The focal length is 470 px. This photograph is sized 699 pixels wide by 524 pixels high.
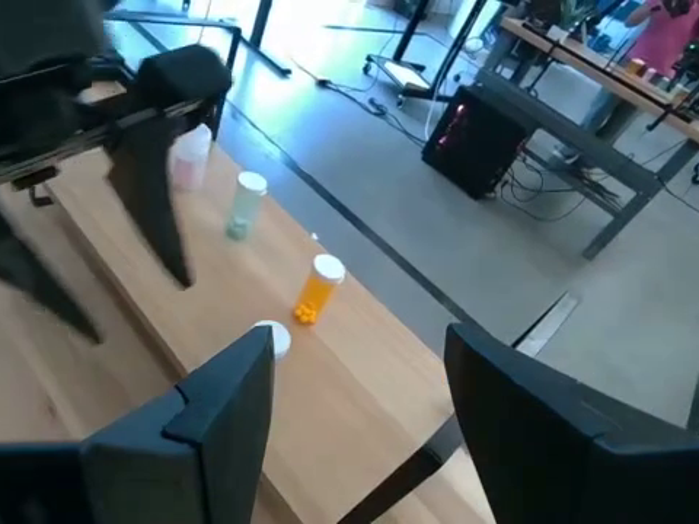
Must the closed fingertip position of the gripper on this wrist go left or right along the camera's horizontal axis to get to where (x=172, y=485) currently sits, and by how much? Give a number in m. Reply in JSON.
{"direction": "left", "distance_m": 0.023}

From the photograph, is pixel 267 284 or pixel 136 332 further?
pixel 267 284

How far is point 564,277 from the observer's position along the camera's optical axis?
265.3 centimetres

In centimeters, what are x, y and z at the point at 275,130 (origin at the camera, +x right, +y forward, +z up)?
(-42.2, 267.2, 75.1)

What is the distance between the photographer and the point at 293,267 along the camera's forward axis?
44.9 cm

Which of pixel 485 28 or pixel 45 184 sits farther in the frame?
pixel 485 28

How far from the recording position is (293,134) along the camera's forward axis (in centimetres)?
270.4

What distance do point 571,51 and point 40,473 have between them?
332.0 centimetres

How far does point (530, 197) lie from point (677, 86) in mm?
997

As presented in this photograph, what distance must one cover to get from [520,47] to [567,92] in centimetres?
54.4

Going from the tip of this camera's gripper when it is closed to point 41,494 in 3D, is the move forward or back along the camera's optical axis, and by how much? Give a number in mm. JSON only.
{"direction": "back", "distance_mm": 76}

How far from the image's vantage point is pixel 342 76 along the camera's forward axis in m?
3.56

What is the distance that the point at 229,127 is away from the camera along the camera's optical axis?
8.084 feet

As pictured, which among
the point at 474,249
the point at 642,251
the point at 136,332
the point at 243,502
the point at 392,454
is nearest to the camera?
the point at 243,502

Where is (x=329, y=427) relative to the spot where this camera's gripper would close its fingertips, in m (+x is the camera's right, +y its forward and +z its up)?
(-0.019, 0.233, -0.102)

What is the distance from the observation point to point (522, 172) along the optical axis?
10.968 ft

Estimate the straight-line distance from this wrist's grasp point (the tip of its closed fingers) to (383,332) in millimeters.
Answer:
329

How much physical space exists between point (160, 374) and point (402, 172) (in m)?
2.62

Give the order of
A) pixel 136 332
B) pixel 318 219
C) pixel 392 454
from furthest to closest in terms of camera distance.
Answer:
pixel 318 219, pixel 136 332, pixel 392 454

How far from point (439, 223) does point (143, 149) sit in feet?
7.99

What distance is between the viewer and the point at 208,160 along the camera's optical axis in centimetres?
51.8

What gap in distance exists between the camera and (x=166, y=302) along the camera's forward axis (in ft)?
1.19

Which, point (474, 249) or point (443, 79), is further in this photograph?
point (443, 79)

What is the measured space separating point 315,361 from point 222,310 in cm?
8.6

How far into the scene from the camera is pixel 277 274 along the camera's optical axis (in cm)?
43.5

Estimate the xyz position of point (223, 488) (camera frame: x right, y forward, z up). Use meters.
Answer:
(-0.018, 0.066, -0.033)

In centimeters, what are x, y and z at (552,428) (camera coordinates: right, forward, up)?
(2.8, 6.7, -2.3)
